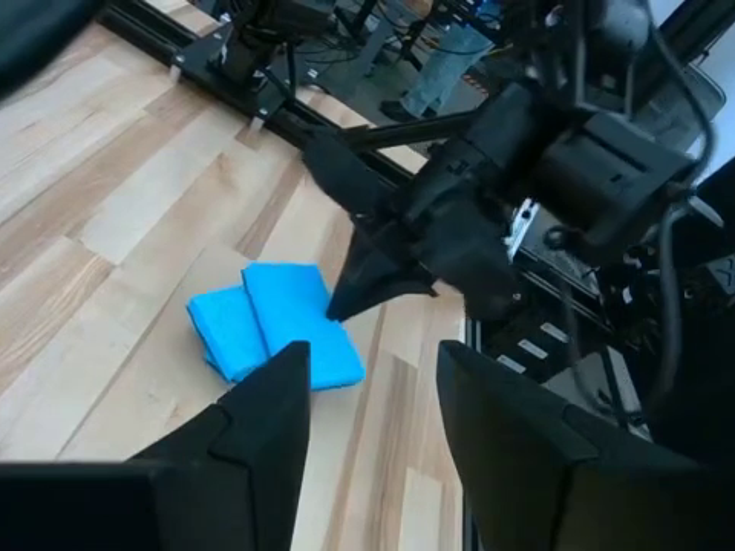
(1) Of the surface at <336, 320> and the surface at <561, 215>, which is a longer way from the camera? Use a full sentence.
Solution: Of the surface at <336, 320> and the surface at <561, 215>, the camera is farther from the surface at <336, 320>.
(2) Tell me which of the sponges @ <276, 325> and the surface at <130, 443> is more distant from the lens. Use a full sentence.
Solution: Ranking the sponges @ <276, 325> and the surface at <130, 443> by depth, the farther comes out as the sponges @ <276, 325>.
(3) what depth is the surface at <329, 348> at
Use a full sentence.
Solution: The distance between the lens and the surface at <329, 348> is 0.354 m.
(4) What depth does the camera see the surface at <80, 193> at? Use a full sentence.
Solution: The z-distance from the camera to the surface at <80, 193> is 0.376 m.
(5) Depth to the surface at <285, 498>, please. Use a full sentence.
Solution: In camera coordinates, the surface at <285, 498> has a depth of 0.076 m.
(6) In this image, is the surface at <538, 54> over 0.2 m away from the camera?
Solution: Yep
